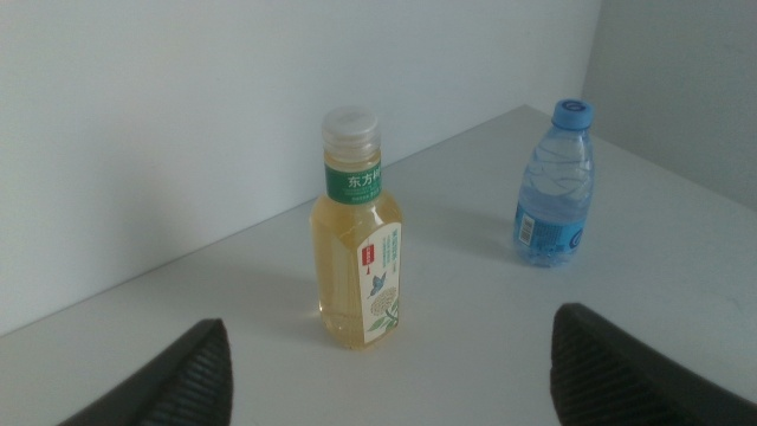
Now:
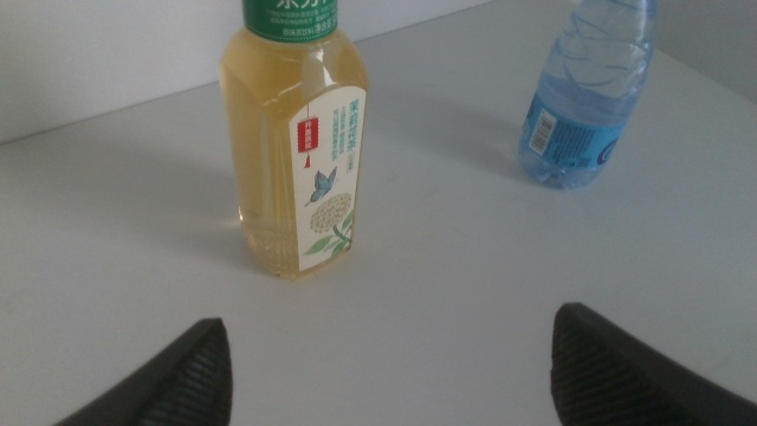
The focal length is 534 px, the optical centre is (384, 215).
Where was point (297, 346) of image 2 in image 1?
[368, 395]
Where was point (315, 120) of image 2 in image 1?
[372, 245]
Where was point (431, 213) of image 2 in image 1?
[452, 294]
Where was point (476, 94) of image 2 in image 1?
[479, 198]
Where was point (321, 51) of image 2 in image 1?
[374, 207]
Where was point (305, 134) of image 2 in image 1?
[366, 254]
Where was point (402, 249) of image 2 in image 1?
[434, 322]
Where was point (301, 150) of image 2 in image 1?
[364, 264]
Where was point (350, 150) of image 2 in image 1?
[394, 260]
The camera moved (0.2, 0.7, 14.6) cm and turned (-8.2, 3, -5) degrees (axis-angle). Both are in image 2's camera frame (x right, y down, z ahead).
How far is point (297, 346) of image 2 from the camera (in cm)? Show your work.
Match in image 1: (368, 395)
Lens distortion: small
With the camera's turn undone = (368, 395) rotated by (8.2, -3, 5) degrees = (329, 311)
Disparity in y = 311 − 346 = -35 px
Pixels from centre = 311 − 215 = 96 px
Depth = (focal length × move down − pixels from centre × move ahead) ÷ disparity = (534 × 0.7 − 96 × 14.6) ÷ (-35) = (373.8 − 1401.6) ÷ (-35) = -1027.8 ÷ (-35) = 29.4 cm
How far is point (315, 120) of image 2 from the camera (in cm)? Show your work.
Match in image 1: (372, 245)
Lens distortion: small
With the camera's turn undone = (372, 245) rotated by (8.2, -3, 5) degrees = (345, 166)
Disparity in y = 166 − 120 = 46 px
Pixels from centre = 166 − 215 = -49 px
Depth = (focal length × move down − pixels from centre × move ahead) ÷ disparity = (534 × 0.7 − (-49) × 14.6) ÷ 46 = (373.8 − (-715.4)) ÷ 46 = 1089.2 ÷ 46 = 23.7 cm
